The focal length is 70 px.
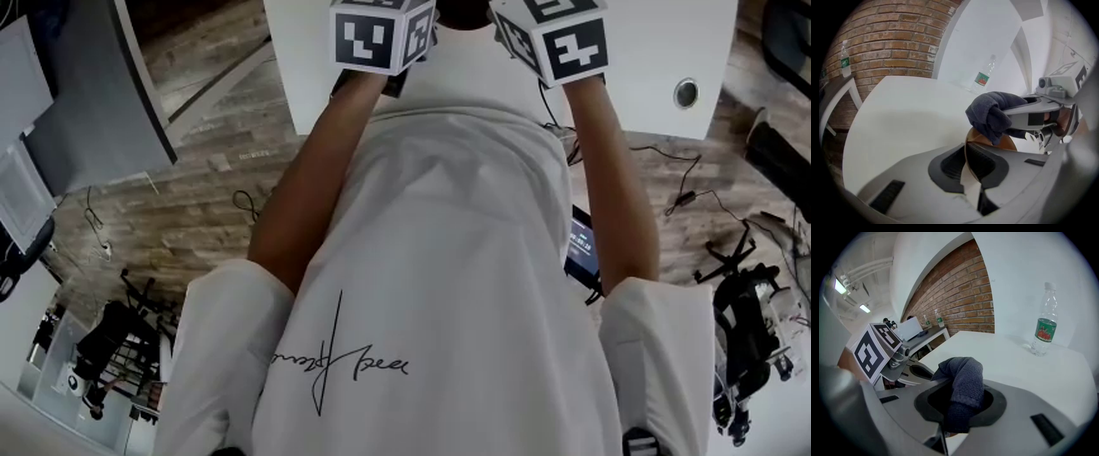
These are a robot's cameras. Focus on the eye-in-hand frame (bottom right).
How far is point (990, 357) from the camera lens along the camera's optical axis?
0.714ft

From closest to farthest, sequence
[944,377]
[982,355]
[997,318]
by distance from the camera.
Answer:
[944,377] → [982,355] → [997,318]

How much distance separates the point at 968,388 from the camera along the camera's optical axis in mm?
63

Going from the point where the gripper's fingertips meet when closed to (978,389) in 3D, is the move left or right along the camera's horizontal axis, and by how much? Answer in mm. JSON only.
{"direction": "right", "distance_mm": 26}

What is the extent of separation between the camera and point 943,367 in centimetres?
10.8

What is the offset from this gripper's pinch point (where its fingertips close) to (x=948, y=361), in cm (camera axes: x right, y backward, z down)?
(-1.4, -0.3, -2.2)

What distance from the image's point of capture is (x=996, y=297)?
23.2 cm

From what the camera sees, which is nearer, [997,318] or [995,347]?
[995,347]

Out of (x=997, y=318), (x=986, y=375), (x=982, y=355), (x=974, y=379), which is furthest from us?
(x=997, y=318)

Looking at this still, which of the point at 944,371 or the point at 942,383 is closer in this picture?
the point at 942,383

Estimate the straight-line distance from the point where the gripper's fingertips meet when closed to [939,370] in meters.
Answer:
0.031

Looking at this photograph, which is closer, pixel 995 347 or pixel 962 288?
pixel 995 347

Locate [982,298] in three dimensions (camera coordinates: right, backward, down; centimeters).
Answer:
(16.2, -41.9, -33.5)

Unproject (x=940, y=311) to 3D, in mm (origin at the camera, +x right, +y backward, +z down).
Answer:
(-249, -760, -410)

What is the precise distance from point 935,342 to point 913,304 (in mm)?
963

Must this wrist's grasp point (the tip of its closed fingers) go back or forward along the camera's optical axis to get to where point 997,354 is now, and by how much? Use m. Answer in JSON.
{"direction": "forward", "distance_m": 0.114}

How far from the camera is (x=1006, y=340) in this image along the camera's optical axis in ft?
0.875

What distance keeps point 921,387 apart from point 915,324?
0.997 meters

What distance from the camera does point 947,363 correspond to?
109 mm

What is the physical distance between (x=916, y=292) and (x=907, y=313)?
114.2 cm

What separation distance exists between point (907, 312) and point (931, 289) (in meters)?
1.545

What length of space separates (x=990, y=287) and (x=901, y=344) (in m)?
0.551

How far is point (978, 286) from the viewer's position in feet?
1.254

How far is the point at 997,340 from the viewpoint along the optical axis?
28.1 centimetres

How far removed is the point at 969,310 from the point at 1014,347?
0.466 m

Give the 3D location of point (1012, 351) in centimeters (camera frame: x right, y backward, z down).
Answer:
(18.8, -20.4, 3.0)

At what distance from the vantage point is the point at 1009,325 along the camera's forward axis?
0.864 feet
